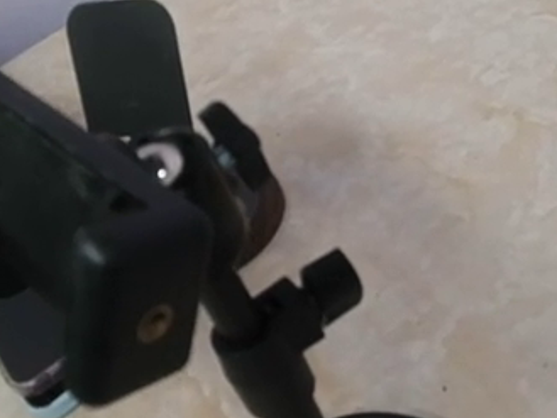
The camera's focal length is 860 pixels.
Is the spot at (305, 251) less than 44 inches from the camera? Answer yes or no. yes
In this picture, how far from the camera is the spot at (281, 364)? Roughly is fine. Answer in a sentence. The spot at (281, 364) sits 9 inches from the camera.
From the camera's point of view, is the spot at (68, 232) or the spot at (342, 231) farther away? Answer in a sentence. Of the spot at (342, 231) and the spot at (68, 232), the one with the larger depth is the spot at (342, 231).
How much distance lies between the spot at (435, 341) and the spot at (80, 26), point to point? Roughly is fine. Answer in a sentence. A straight line from the spot at (435, 341) to the spot at (80, 26) would be 9 inches long.
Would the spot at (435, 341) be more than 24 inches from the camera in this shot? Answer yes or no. no
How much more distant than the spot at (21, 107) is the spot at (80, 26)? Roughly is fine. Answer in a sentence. Subtracting the depth of the spot at (21, 107) from that of the spot at (80, 26) gives 10 inches.
